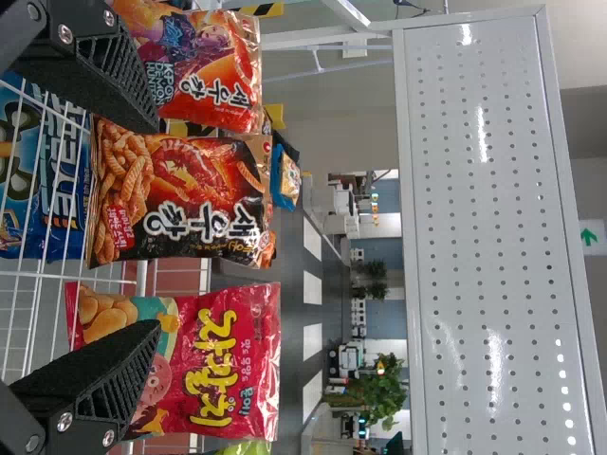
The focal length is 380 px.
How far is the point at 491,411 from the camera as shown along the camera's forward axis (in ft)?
1.25

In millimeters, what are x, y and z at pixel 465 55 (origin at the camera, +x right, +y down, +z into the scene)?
(199, -215, 469)

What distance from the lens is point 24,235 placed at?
413mm

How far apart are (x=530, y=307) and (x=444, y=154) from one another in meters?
0.20

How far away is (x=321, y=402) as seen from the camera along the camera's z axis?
7.21 metres

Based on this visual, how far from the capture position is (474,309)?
1.335ft

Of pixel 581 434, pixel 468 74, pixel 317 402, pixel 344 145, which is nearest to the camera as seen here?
pixel 581 434

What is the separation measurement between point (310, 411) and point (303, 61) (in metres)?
5.85

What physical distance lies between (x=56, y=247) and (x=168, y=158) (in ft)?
0.56

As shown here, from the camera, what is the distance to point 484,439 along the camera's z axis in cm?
37.9

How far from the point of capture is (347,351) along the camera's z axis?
332.31 inches

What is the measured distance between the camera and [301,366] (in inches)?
223.79

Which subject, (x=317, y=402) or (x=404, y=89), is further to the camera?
(x=317, y=402)

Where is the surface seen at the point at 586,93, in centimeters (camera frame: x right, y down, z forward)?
(128.8, -61.2, 171.1)

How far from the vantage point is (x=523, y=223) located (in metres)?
0.42

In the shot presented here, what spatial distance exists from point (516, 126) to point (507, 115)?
1.7 centimetres

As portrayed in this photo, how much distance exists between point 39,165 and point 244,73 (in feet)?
0.86

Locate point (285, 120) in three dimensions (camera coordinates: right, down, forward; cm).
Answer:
(-11.4, -52.4, 186.9)

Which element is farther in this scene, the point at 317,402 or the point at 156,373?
the point at 317,402

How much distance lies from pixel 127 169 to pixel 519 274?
444 mm

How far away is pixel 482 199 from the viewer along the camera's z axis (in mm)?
429

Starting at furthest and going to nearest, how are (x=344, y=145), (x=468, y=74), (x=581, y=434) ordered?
(x=344, y=145) > (x=468, y=74) > (x=581, y=434)
